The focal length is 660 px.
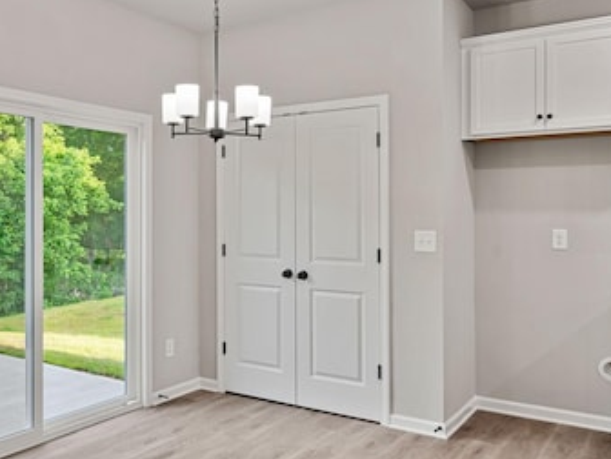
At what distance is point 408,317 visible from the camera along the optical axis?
4.43 m

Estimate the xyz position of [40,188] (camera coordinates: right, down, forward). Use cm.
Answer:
(-157, -24, 376)

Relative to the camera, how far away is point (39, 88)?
371 centimetres

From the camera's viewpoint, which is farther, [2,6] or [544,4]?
[544,4]

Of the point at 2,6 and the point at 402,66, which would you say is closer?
the point at 2,6

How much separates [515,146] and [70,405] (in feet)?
11.2

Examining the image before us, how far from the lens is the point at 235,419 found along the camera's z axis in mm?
4453

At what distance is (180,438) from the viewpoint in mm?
4046

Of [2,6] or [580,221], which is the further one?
[580,221]

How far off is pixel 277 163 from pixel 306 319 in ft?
3.72

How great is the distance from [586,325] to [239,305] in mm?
2312

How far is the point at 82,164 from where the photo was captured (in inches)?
163

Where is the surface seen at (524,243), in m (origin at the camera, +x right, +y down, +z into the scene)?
(1.45, 0.08, 4.79)

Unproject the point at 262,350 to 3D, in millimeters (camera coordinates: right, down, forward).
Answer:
(-327, 886, 4941)

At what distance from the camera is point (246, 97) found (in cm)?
296

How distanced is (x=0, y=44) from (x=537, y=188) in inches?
139

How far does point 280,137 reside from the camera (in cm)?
480

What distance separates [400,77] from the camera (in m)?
4.40

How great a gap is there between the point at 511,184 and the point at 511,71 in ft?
2.57

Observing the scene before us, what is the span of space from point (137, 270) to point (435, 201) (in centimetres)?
205

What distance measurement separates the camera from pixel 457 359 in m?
4.58
